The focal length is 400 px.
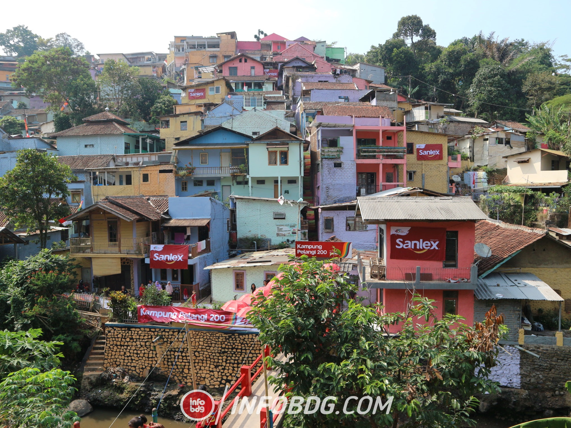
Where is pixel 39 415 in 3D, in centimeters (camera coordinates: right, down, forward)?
(-383, 313, 636)

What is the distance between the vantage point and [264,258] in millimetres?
22696

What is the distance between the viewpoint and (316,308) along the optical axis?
24.5ft

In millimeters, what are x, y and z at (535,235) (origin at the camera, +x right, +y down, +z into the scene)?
(10943, 921, 17467)

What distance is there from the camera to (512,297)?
1557 centimetres

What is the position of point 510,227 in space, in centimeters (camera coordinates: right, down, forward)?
(1124, 66, 2001)

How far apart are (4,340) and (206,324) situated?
8.59 m

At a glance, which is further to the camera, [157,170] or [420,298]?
[157,170]

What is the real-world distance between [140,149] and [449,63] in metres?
40.7

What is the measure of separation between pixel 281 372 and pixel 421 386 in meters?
2.52

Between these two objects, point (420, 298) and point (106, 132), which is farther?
point (106, 132)

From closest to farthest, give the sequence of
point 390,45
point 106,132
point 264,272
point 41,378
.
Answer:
point 41,378, point 264,272, point 106,132, point 390,45

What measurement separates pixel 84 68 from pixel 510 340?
52.3m

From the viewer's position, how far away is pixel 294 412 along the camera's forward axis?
7108 millimetres

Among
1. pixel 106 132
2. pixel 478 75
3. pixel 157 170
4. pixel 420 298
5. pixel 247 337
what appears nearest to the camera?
pixel 420 298

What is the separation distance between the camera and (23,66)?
46.8m

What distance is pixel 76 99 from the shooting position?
46046 mm

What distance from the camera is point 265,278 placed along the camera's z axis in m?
21.1

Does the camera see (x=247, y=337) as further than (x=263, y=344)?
Yes

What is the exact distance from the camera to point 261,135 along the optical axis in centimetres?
3043

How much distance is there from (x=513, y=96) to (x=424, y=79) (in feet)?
39.0

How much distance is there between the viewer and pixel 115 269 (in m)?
22.8

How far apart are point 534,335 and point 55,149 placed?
1595 inches
